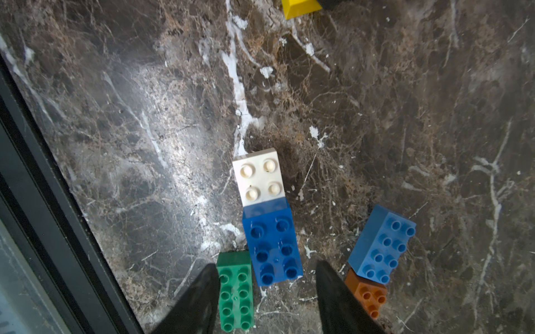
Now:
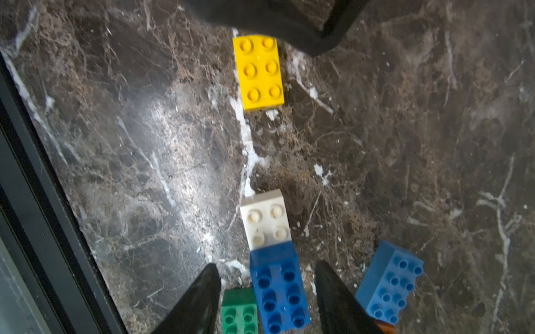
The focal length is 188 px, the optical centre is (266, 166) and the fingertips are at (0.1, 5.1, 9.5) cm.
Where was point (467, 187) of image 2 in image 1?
[462, 152]
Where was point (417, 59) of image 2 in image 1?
[418, 14]
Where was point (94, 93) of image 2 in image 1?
[77, 45]
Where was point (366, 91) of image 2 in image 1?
[364, 48]
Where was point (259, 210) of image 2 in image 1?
[251, 164]
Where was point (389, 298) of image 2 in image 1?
[381, 258]
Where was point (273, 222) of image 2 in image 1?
[266, 177]
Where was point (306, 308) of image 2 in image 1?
[299, 260]
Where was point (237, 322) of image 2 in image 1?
[231, 282]
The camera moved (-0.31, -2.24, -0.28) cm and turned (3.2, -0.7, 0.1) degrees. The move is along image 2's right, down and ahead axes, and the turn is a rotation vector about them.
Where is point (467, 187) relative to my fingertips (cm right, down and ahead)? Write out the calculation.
Match in image 1: (462, 152)
Lens distortion: small, but non-square pixels can throw off triangulation
Estimated depth: about 18.5 cm
Right of the camera: about 19.9 cm
Down from the camera: about 1.9 cm
From the fingertips = (right, down, depth) - fingertips = (19.9, 1.9, 18.5) - (0.1, 5.1, 9.5) = (19.8, -3.2, 9.0) cm
Would the fingertips close on that exact spot? no
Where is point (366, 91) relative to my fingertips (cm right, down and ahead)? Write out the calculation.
Match in image 1: (364, 48)
Lens distortion: small, but non-square pixels can throw off triangulation
Estimated depth: about 16.6 cm
Right of the camera: about 8.8 cm
Down from the camera: about -6.2 cm
From the fingertips = (right, down, depth) - fingertips = (8.8, -6.2, 16.6) - (0.1, 5.1, 9.5) = (8.7, -11.3, 7.1) cm
Would the fingertips close on that exact spot? no
